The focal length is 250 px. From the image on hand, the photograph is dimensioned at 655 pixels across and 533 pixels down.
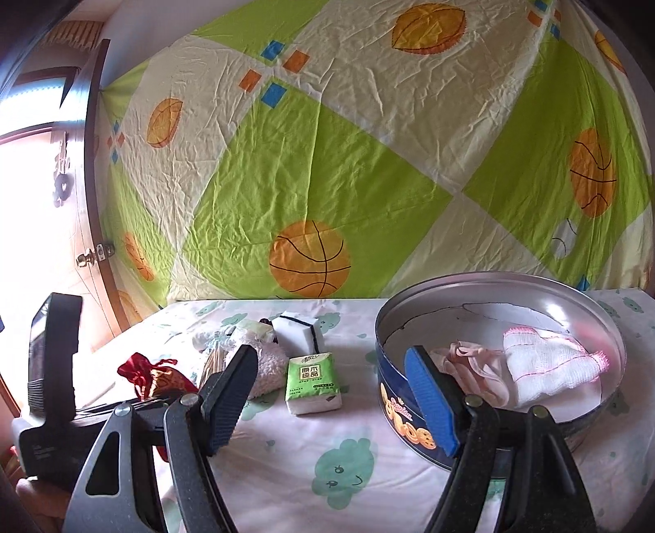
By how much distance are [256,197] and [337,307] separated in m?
0.238

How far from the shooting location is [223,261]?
1.571ft

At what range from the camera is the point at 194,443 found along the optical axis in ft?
0.171

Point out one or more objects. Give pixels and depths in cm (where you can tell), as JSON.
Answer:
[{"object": "cookie tin", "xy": [414, 427], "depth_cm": 15.3}, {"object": "pink-edged gauze cloth", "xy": [549, 365]}, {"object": "pale pink fabric", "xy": [471, 367], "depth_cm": 19.9}]

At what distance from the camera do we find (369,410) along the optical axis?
0.700ft

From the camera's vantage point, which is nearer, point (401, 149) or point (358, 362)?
point (358, 362)

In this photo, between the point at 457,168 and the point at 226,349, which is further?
the point at 457,168

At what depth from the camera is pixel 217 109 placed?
35.7cm

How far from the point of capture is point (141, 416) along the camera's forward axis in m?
0.061

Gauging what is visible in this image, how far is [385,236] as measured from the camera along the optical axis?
38.3cm

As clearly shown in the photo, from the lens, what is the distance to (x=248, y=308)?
0.501 metres

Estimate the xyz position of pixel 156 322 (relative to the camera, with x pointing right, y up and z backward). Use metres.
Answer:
(-0.418, -0.096, -0.496)

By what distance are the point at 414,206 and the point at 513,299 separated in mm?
204

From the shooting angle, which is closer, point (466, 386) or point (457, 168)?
point (466, 386)

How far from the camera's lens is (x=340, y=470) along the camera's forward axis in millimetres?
154

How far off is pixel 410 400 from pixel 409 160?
31.1 cm

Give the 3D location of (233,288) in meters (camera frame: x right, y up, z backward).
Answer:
(-0.208, -0.013, -0.516)
